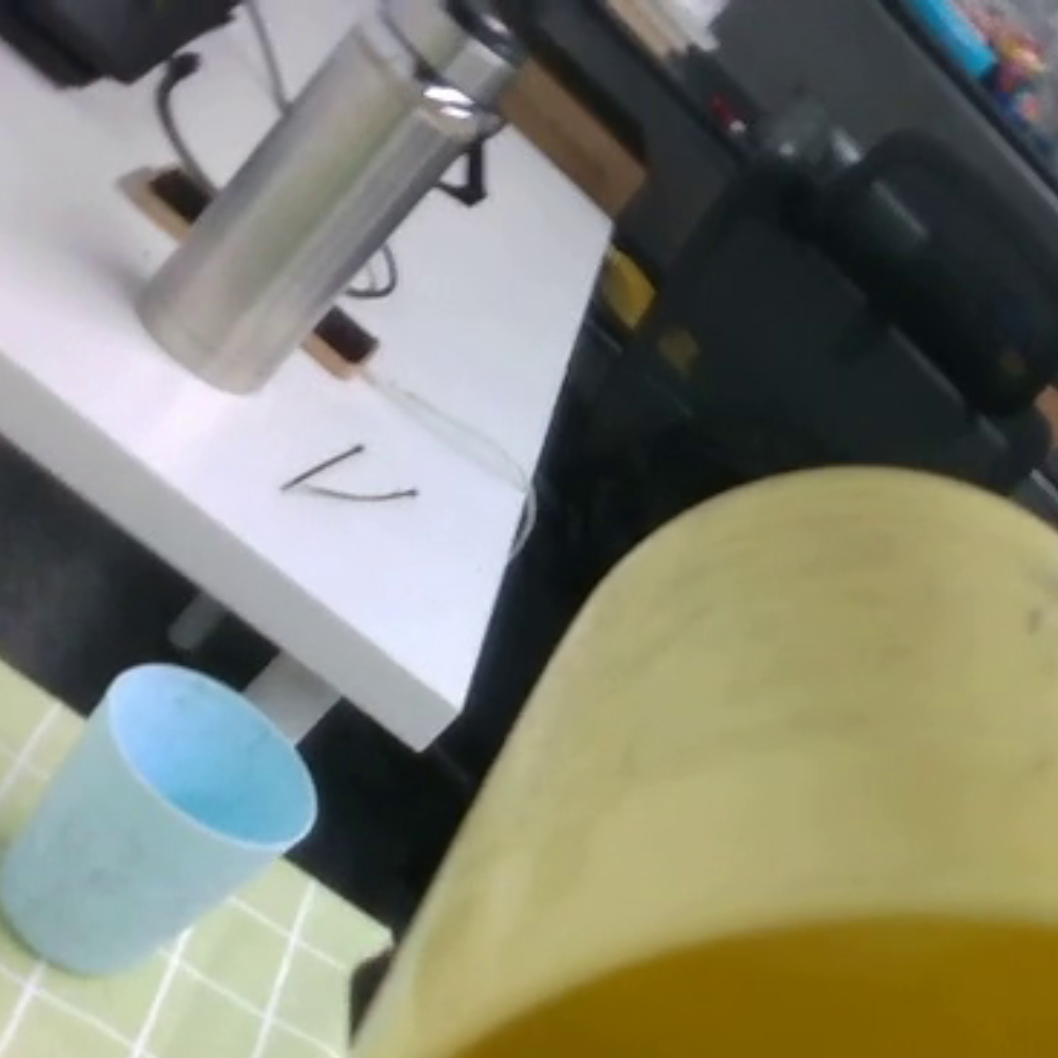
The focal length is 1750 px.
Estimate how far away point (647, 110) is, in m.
2.694
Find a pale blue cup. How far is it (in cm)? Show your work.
Pixel: (142, 823)
Opposite edges: (69, 754), (218, 903)
Span in pixels = √((218 - 69)² + (903 - 754)²) = 211 px
True span ≈ 8.7 cm
Distance = focal length · true span / span in pixels = 1750 · 8.7 / 211 = 72.2 cm
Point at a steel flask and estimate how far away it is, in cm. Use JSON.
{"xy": [315, 188], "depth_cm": 105.8}
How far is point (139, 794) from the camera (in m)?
0.704
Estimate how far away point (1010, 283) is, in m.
2.098
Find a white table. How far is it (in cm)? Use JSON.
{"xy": [73, 347], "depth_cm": 103.7}
